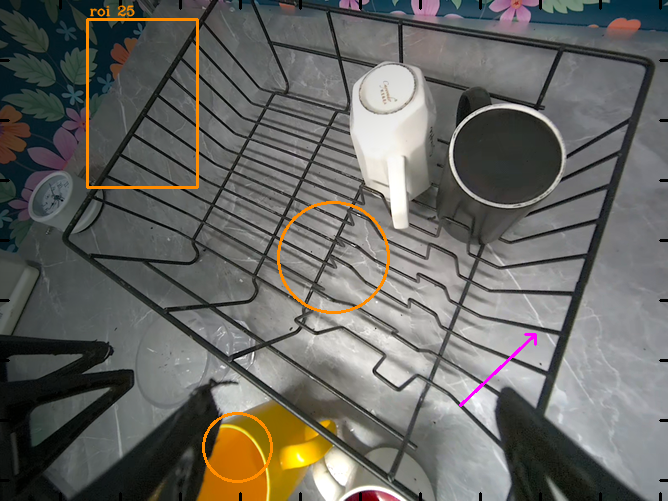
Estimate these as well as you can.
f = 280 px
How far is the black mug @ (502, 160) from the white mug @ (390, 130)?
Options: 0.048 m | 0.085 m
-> 0.085 m
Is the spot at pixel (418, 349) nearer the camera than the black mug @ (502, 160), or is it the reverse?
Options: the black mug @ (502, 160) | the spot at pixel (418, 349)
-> the black mug @ (502, 160)
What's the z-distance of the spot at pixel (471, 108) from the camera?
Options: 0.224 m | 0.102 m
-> 0.224 m
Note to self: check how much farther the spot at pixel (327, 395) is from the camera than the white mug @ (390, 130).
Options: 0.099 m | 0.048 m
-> 0.099 m
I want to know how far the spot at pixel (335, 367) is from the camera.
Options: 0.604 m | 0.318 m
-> 0.318 m
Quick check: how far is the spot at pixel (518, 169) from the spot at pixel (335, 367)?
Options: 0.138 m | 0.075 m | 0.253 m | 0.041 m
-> 0.253 m
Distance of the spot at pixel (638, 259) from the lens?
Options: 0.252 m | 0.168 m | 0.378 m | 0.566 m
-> 0.252 m
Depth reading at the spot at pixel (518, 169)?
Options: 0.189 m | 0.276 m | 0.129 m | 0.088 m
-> 0.189 m
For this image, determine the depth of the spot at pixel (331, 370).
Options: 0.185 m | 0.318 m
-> 0.318 m
